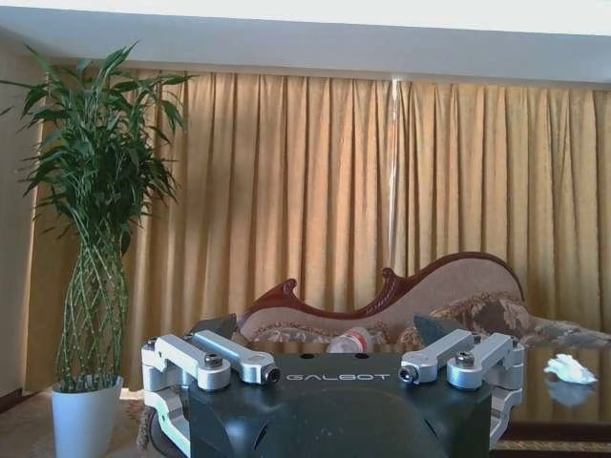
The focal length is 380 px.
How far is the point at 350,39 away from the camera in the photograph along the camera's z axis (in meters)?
2.14

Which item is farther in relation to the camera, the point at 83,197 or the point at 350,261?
the point at 350,261

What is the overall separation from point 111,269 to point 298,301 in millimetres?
1030

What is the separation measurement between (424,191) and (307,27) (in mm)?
1409

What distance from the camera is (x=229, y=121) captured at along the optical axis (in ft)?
9.01

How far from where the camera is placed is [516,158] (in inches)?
111.93

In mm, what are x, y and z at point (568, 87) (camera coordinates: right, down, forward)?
(2020, -1131, 2879)

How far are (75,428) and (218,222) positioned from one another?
145.0cm

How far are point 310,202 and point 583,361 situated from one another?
80.64 inches

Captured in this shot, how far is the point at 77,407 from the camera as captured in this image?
1.81 m

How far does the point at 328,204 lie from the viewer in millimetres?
2758

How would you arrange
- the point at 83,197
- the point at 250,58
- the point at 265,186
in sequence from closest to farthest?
1. the point at 83,197
2. the point at 250,58
3. the point at 265,186

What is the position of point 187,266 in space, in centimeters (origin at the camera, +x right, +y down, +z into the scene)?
(-84.9, 23.5, 268.6)

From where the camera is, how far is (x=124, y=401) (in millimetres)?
2508

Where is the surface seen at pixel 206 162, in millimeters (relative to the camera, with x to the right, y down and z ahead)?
(-724, -516, 2728)

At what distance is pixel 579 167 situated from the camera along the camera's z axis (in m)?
2.86

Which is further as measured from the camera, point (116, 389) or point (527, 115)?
point (527, 115)

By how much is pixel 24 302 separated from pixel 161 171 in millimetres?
1430

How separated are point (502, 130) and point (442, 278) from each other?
1.43m

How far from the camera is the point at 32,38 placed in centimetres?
226.0

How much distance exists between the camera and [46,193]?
2.62 meters

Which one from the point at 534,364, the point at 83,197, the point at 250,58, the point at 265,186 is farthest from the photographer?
the point at 265,186

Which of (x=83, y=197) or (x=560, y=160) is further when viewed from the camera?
(x=560, y=160)
